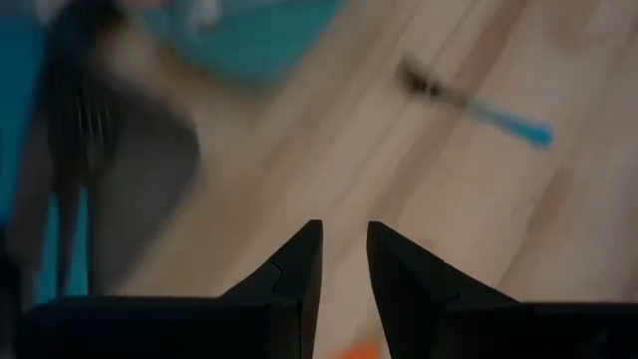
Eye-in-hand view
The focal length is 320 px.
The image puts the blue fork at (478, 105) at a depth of 11.8 inches.
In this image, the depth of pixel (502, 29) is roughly 12.3 inches.
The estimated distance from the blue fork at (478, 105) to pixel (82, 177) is 12.9 inches.
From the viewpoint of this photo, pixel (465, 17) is 12.0 inches away.
